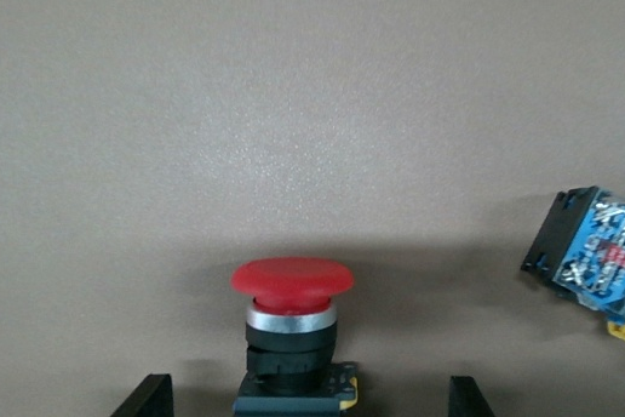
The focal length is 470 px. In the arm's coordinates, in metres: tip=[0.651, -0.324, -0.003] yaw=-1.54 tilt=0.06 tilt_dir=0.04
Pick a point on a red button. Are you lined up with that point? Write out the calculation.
Red button: at (290, 331)
Going straight down, the gripper lands at: (312, 386)
Gap right in the picture: about -0.004 m
Gap up in the picture: about 0.025 m
Picture right, in the arm's axes = (cos(yaw), sin(yaw)) = (cos(-1.54), sin(-1.54)) = (0.031, -1.000)
Picture up, in the arm's axes = (-sin(yaw), cos(yaw)) = (1.000, 0.031)
Move = gap right * picture right + gap up * picture up = -0.004 * (0.031, -1.000) + 0.025 * (1.000, 0.031) = (0.025, 0.005) m
Target = tip + move = (0.651, -0.324) + (0.025, 0.005) = (0.676, -0.319) m
Length of the move = sqrt(0.025^2 + 0.005^2) = 0.025 m
Lined up (within 0.02 m)? 0.025 >= 0.02, so no
